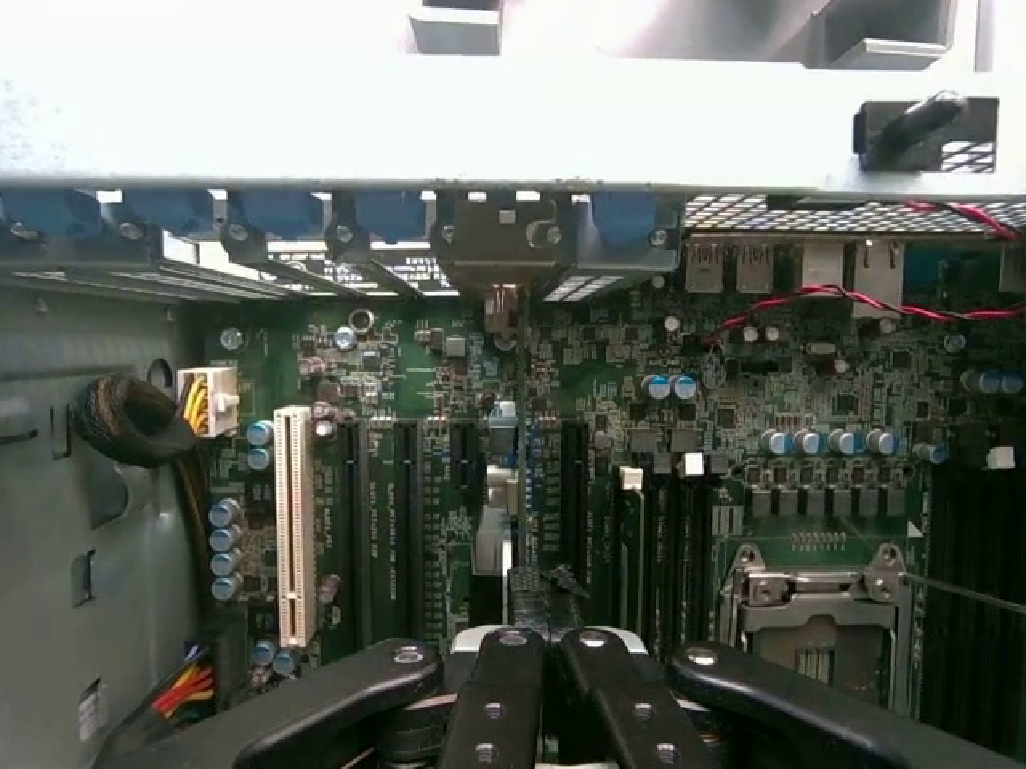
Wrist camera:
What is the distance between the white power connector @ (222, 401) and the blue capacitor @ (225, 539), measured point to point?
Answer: 5.2 cm
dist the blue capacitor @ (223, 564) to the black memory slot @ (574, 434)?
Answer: 13.6 cm
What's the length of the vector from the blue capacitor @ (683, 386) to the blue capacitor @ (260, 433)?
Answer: 15.3 cm
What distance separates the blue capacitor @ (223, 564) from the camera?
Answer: 22.8 cm
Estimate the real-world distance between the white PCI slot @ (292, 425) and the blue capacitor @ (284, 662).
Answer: 9.0 cm
